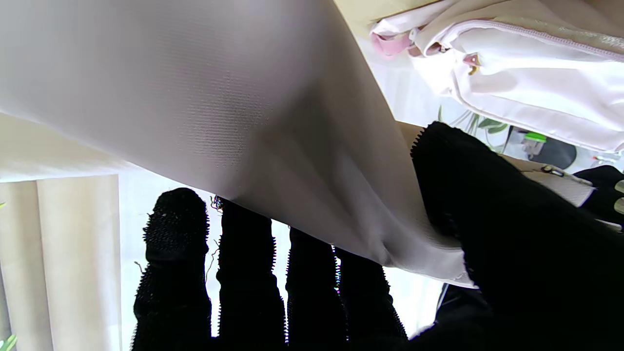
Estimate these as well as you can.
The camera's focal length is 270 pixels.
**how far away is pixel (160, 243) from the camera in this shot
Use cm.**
9.4 cm

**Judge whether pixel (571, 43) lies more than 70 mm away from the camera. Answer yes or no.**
Yes

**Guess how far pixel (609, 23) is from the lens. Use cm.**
17.4 cm

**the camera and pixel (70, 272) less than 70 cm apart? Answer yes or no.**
Yes

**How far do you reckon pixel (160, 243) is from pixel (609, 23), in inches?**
11.7 in

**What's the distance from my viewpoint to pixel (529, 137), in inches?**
98.9 in

